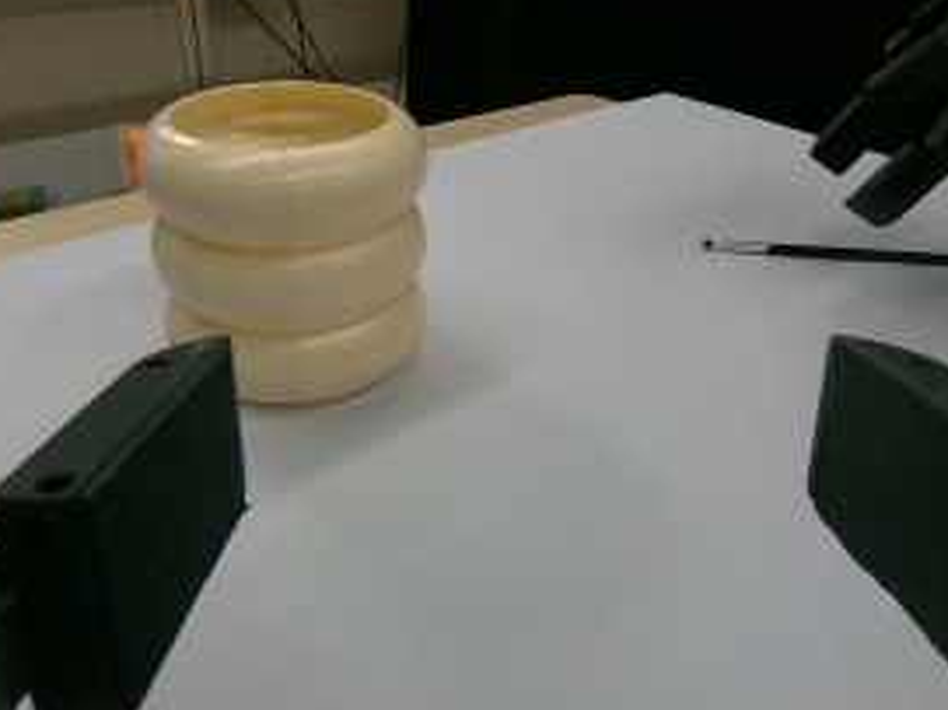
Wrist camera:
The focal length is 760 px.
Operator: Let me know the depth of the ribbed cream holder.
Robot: 0.238 meters.
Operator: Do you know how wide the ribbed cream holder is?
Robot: 0.097 meters.
